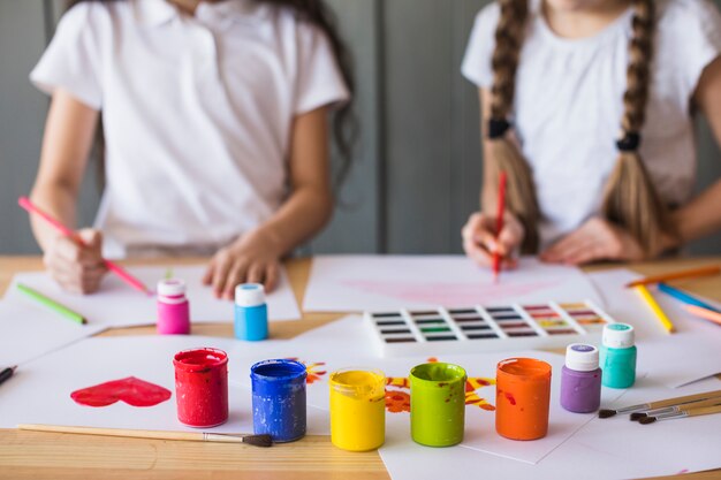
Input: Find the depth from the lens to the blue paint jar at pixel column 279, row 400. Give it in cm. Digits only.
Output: 87.3
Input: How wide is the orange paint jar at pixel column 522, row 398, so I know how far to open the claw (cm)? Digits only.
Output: 3.8
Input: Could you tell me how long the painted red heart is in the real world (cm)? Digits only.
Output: 7.6
